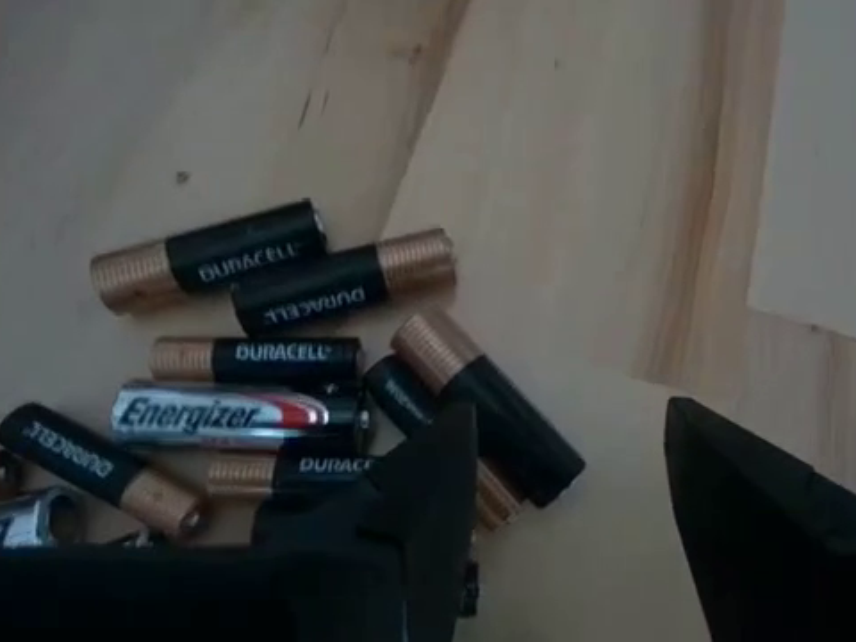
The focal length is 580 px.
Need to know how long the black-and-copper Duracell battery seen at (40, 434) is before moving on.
44 millimetres.
